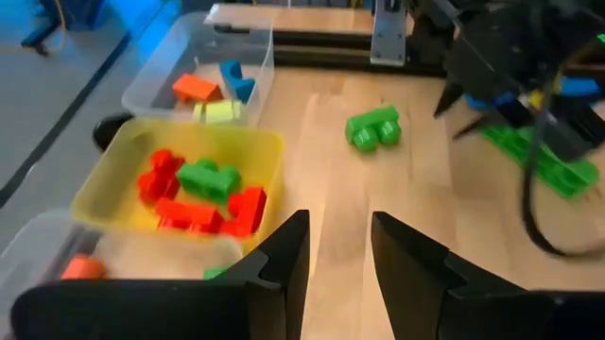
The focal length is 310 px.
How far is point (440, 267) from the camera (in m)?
0.07
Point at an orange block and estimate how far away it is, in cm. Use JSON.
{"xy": [194, 89], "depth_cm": 41.4}
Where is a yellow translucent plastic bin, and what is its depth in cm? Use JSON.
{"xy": [108, 207], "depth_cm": 32.5}
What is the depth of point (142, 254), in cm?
31.8
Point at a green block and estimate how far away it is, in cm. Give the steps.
Position in the image: (372, 127)
Endpoints: (347, 137), (397, 123)
Size in pixels = √((397 - 347)² + (137 - 123)²) = 52 px
Actual size ≈ 6.3 cm
Depth = focal length × actual size / size in pixels = 310 × 6.3 / 52 = 37.6 cm
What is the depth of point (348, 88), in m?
0.45
